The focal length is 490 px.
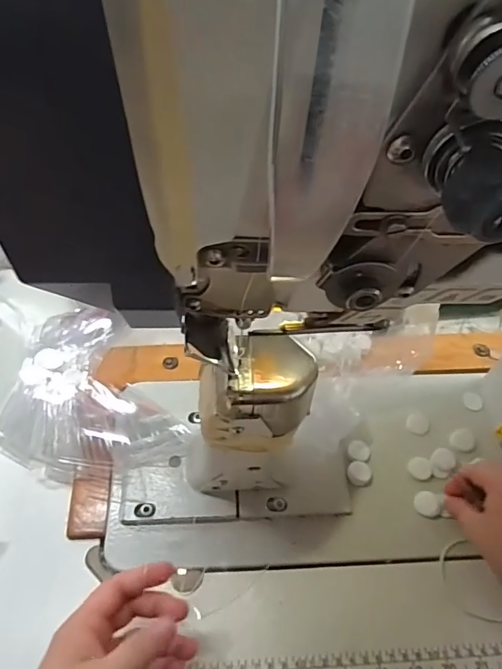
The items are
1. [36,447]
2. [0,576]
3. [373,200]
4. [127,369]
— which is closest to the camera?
[373,200]

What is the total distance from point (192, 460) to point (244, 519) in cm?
6.8

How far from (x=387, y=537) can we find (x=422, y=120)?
0.375m

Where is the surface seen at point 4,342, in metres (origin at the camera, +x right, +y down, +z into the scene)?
(-0.270, 0.009, 0.535)

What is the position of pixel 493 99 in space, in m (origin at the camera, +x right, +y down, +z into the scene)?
(0.054, -0.052, 0.109)

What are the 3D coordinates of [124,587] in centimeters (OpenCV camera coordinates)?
(-8.8, 17.5, 33.8)

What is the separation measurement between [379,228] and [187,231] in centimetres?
6.3

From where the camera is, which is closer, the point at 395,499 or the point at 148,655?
the point at 148,655

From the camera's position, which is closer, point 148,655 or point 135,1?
point 135,1

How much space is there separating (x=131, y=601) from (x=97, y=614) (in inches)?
1.04

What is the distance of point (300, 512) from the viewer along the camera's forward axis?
0.424 meters

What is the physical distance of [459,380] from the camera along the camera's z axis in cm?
51.2

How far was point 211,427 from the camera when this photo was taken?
1.058 feet

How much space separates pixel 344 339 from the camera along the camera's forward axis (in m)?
0.515

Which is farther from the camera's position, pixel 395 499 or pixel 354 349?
pixel 354 349

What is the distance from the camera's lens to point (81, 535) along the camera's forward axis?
16.19 inches

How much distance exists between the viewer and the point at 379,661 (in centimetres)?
36.0

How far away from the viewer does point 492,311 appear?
1.991 ft

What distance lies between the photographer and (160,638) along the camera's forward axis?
31.4 cm

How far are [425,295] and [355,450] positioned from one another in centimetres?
27.0

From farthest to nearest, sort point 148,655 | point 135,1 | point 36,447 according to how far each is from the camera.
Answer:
point 36,447 → point 148,655 → point 135,1

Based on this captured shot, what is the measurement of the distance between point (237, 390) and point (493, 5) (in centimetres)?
22.8

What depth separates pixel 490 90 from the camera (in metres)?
0.107
